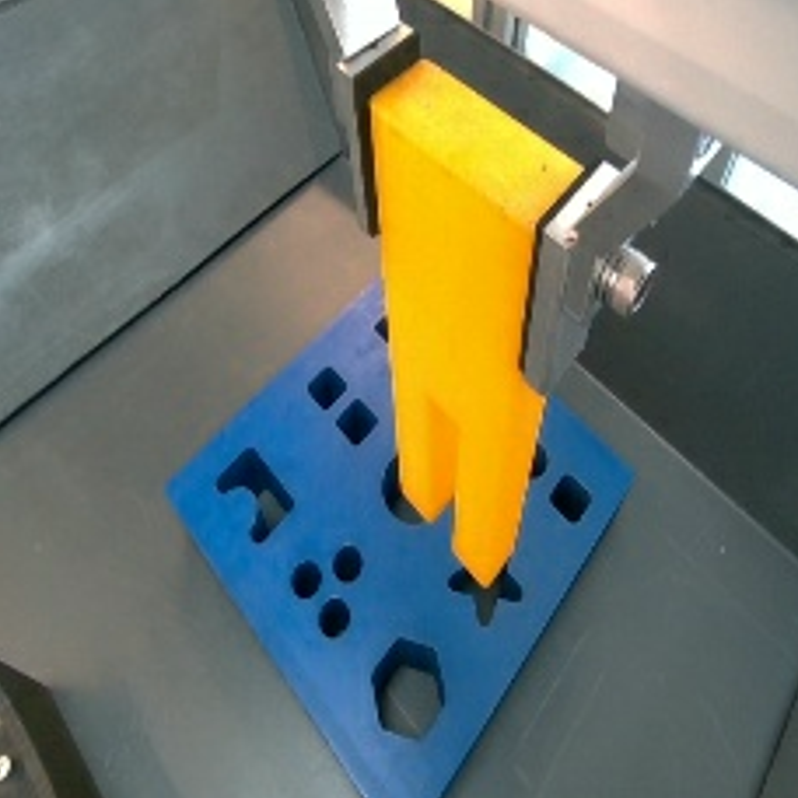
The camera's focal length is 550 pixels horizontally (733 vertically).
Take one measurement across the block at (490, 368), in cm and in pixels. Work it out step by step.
Real size ≈ 14.5 cm
Edges: (470, 89), (505, 560)
Apparent size = √((505 - 470)² + (560 - 89)²) = 472 px
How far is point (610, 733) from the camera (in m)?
0.349
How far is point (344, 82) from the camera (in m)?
0.127
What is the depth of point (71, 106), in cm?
46.3
